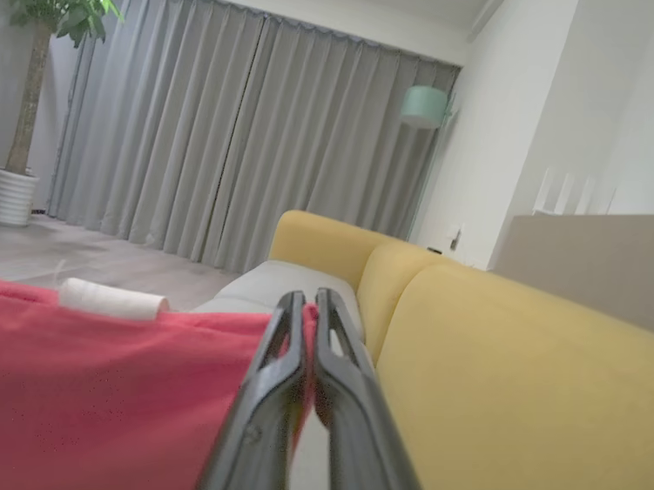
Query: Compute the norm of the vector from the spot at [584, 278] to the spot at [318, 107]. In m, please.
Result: 2.75
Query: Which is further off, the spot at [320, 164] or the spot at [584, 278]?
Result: spot at [320, 164]
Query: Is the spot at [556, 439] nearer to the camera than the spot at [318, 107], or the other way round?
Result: spot at [556, 439]
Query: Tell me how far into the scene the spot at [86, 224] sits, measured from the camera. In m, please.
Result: 3.50
